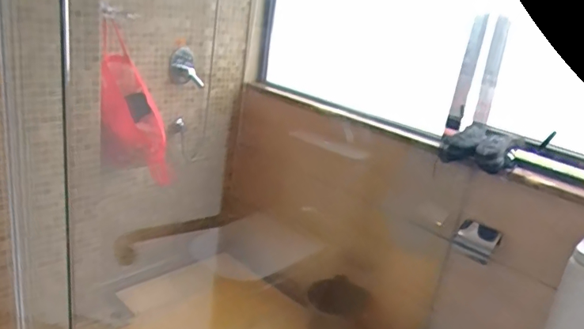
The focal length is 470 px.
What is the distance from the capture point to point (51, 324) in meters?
1.39

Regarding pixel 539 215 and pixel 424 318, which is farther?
pixel 424 318

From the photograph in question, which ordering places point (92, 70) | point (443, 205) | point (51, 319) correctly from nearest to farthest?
1. point (92, 70)
2. point (443, 205)
3. point (51, 319)

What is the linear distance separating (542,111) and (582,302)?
49.2cm

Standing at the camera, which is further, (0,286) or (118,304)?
(118,304)

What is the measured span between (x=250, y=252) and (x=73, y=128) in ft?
2.64

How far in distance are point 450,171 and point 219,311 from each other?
2.740 ft

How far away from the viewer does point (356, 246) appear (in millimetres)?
1470

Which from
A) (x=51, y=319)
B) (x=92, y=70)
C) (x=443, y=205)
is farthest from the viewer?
(x=51, y=319)

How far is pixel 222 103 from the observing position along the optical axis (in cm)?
159.8

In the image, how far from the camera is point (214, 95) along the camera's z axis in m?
1.56

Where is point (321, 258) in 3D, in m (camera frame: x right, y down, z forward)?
(0.095, 0.300, 1.504)

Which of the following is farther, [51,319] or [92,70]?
[51,319]

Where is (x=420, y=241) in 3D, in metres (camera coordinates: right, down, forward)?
(0.378, 0.227, 1.380)

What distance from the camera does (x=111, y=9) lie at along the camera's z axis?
124.1cm

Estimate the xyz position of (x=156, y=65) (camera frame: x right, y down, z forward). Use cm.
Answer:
(-40.0, -29.3, 138.6)

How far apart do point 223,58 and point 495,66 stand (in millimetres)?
824

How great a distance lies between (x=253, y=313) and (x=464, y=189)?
0.76m

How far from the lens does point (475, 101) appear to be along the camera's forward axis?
4.402ft

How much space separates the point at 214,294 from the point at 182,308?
106mm

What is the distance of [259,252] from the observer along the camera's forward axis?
1.76 m

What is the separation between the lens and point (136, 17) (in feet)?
4.20

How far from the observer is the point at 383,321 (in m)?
1.46
